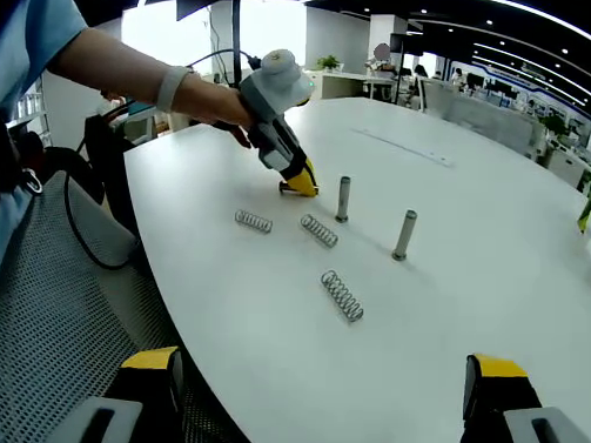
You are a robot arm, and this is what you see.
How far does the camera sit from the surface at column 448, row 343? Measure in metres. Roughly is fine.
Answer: ~0.17 m
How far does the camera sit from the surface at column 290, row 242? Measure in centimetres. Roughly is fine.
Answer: ~28 cm
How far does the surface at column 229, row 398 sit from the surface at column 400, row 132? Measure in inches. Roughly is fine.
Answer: ~29 in
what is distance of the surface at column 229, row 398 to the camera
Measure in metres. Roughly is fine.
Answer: ~0.14 m
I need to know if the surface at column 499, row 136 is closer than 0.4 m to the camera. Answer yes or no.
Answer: no
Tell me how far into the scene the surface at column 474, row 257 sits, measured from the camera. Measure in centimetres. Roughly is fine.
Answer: ~25 cm
